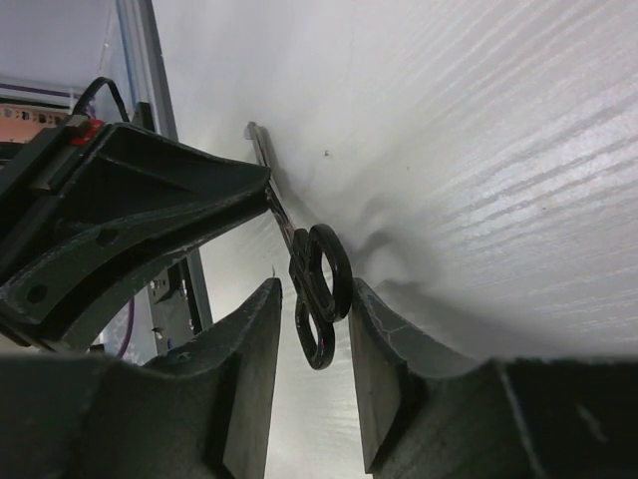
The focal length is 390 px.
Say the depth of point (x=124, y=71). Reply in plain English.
The image puts point (x=124, y=71) at a depth of 46.9 centimetres.

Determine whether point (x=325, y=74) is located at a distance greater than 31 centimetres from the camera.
nope

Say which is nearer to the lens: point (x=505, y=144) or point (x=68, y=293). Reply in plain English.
In the comparison between point (x=505, y=144) and point (x=68, y=293), the closer to the camera is point (x=505, y=144).

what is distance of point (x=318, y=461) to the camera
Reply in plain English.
From the viewpoint of this photo, point (x=318, y=461) is 19.4 centimetres away.

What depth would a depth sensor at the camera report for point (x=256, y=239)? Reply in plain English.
Looking through the camera, point (x=256, y=239) is about 23.1 centimetres away.

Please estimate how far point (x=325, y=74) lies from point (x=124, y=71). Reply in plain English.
Measured in 3D, the distance from point (x=325, y=74) to point (x=124, y=71) is 40.6 centimetres.

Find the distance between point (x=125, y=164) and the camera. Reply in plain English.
The camera sees point (x=125, y=164) at a depth of 18.2 centimetres.

